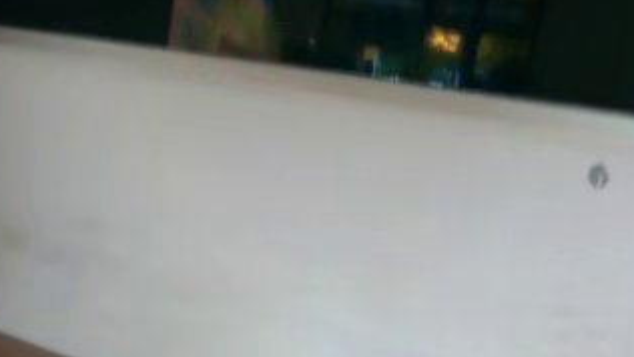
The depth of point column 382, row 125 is 65.8 cm.
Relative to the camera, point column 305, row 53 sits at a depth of 154.1 cm.
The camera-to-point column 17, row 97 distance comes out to 80.7 cm.
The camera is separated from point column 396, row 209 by 65.5 cm.
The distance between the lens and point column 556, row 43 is 132.2 cm.
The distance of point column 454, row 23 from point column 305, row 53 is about 34.9 cm.
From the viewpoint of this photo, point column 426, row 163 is 64.5 cm away.
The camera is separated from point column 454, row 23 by 140.3 cm.
